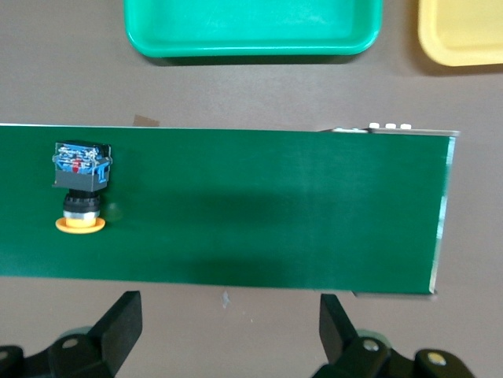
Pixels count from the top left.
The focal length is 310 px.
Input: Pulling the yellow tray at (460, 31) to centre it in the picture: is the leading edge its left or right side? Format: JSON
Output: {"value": "left"}
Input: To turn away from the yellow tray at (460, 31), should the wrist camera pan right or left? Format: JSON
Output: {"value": "left"}
